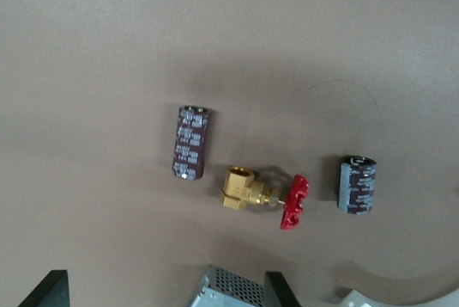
How far is the red handle located at (298, 194) displaced sideways from the gripper fingers? Reply in plain English. Answer: I'd say 0.106 m to the right.
I need to point straight at the capacitor located at (359, 168). How much left/right, how much up/down? Reply in plain English. Answer: Jog 0.159 m to the right and 0.047 m up.
As the gripper's camera sees it, which way, up or down, to aim at the red handle located at (298, 194)? Reply in plain English. Answer: That's a move up.
Depth estimate for the capacitor located at (359, 168), please. Reply in plain English. Answer: About 0.286 m from the camera.
